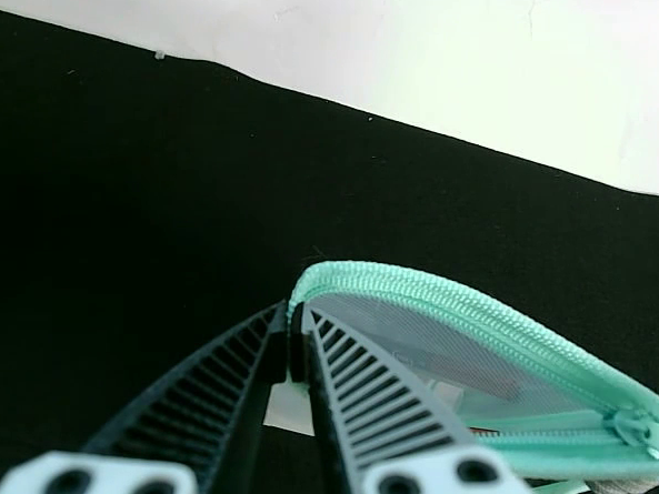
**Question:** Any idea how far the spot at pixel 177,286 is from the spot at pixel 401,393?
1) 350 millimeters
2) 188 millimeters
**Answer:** 2

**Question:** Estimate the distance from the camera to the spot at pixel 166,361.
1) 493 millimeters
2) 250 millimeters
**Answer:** 2

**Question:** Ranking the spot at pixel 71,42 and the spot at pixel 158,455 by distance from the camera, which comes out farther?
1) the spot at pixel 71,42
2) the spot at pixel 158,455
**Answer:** 1

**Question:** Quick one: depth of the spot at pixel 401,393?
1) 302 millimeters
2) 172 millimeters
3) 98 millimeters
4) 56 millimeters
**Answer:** 3

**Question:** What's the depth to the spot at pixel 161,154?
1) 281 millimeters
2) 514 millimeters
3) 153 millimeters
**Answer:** 1

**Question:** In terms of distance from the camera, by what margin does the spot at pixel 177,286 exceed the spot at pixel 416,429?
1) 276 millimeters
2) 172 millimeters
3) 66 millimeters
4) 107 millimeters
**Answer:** 2

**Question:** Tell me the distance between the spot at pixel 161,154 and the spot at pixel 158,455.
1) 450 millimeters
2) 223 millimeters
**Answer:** 2

